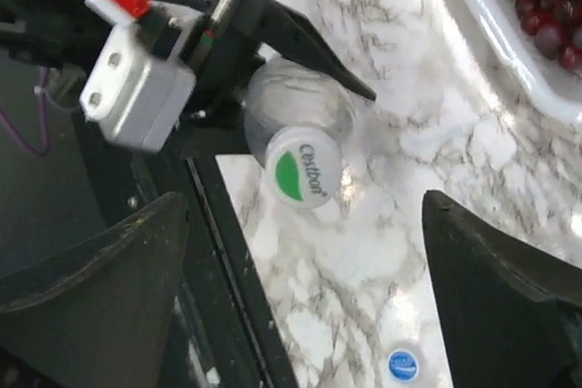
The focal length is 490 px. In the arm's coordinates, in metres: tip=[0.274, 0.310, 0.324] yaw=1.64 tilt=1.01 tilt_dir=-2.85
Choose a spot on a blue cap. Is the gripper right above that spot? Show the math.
Blue cap: at (402, 364)
Spot straight below the gripper: (432, 191)
Offset right in the image ≈ -0.029 m
Offset up in the image ≈ -0.150 m
Image right, in the arm's axes = (cos(yaw), sin(yaw)) = (cos(1.64), sin(1.64)) = (-0.069, 0.998)
Image up, in the arm's axes = (-sin(yaw), cos(yaw)) = (-0.998, -0.069)
Move = offset right × image right + offset up × image up = -0.029 × (-0.069, 0.998) + (-0.150) × (-0.998, -0.069) = (0.152, -0.019) m
New position = tip + move = (0.274, 0.310) + (0.152, -0.019) = (0.426, 0.291) m
Distance to move = √(0.152² + (-0.019)²) = 0.153 m
Lined up (within 0.02 m)? 0.153 ≥ 0.02, so no
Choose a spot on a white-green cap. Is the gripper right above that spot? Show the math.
White-green cap: at (302, 155)
Spot straight below the gripper: (432, 191)
Offset right in the image ≈ -0.018 m
Offset up in the image ≈ 0.017 m
Image right, in the arm's axes = (cos(yaw), sin(yaw)) = (cos(1.64), sin(1.64)) = (-0.069, 0.998)
Image up, in the arm's axes = (-sin(yaw), cos(yaw)) = (-0.998, -0.069)
Move = offset right × image right + offset up × image up = -0.018 × (-0.069, 0.998) + 0.017 × (-0.998, -0.069) = (-0.016, -0.019) m
New position = tip + move = (0.274, 0.310) + (-0.016, -0.019) = (0.258, 0.291) m
Distance to move = √((-0.016)² + (-0.019)²) = 0.025 m
Lined up (within 0.02 m)? 0.025 ≥ 0.02, so no
